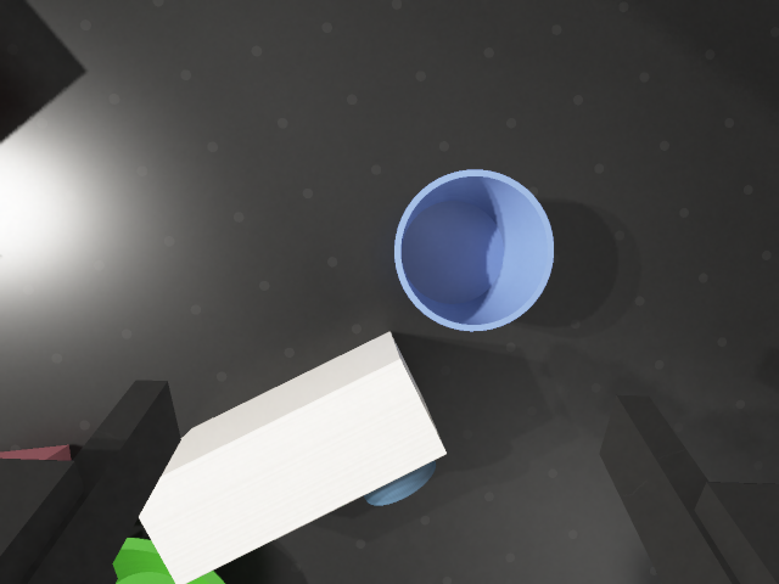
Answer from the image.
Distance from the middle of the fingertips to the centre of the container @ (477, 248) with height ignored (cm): 4.7 cm
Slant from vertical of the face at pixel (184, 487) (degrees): 90°
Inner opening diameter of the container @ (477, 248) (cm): 5.2 cm
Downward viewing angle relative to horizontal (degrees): 85°
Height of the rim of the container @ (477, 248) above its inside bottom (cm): 4.2 cm
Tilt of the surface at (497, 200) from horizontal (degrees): 85°
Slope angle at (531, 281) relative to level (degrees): 86°
